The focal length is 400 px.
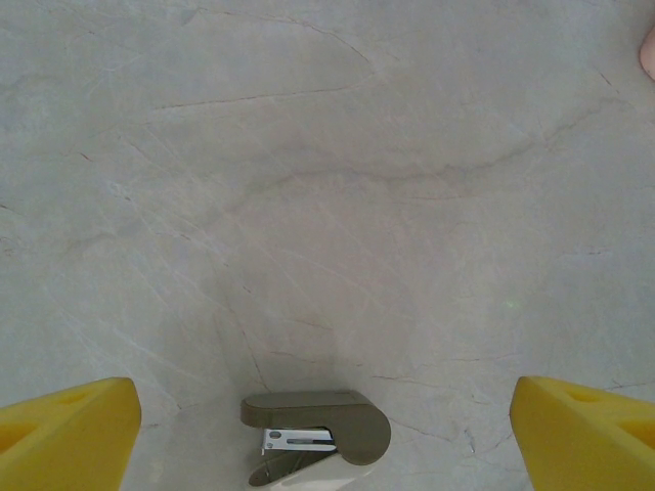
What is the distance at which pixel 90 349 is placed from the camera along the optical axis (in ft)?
0.59

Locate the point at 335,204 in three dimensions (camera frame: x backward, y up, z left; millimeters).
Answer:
(-211, 22, -7)

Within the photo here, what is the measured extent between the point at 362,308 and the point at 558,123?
0.559 ft

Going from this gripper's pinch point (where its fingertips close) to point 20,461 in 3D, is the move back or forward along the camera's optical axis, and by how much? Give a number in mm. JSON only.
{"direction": "back", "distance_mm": 34}

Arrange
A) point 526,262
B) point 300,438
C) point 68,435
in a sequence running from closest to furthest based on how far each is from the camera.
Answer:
point 68,435 < point 300,438 < point 526,262

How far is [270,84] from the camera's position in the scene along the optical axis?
21.1cm

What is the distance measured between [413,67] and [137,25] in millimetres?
149

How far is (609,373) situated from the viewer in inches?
9.27

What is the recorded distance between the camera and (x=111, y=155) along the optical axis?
0.626ft

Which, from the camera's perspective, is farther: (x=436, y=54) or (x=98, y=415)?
(x=436, y=54)

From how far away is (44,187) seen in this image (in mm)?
183

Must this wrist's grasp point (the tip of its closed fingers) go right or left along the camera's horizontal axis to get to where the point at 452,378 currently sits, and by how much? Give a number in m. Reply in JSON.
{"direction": "right", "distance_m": 0.070}

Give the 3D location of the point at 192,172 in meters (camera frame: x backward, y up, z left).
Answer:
(-0.198, 0.037, 0.063)

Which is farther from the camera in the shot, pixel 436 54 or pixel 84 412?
pixel 436 54

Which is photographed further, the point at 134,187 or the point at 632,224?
the point at 632,224

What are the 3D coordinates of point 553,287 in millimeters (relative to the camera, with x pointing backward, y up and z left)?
(-234, -24, -136)

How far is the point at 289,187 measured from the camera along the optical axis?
0.680ft

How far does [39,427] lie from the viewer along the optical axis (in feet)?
0.22

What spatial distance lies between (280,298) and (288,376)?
0.127 feet

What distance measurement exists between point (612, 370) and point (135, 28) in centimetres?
32.5

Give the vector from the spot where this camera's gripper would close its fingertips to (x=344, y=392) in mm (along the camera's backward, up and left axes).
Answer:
(-105, -36, -10)

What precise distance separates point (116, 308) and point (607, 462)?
0.607ft

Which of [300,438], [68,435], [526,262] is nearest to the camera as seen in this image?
[68,435]

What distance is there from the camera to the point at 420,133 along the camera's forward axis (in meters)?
0.23

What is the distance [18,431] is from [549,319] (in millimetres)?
245

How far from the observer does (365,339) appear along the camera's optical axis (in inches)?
8.15

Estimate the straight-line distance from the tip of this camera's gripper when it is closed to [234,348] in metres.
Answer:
0.11
